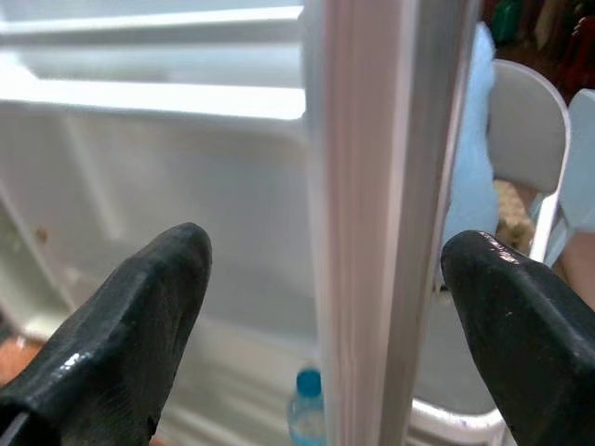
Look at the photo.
The surface at (317, 229) is how far from the camera? Approximately 20 centimetres.
The surface at (309, 112) or the surface at (231, 383): which one is nearer the camera? The surface at (309, 112).
Compute the depth of the surface at (377, 196) in camera coordinates. Approximately 22 centimetres.
Compute the depth of the surface at (350, 421) in camera coordinates. Approximately 33 centimetres.
Distance of the surface at (363, 194) from the lens? Approximately 21 centimetres.
From where this photo was taken, how far away is the surface at (130, 261)? Approximately 7 centimetres.
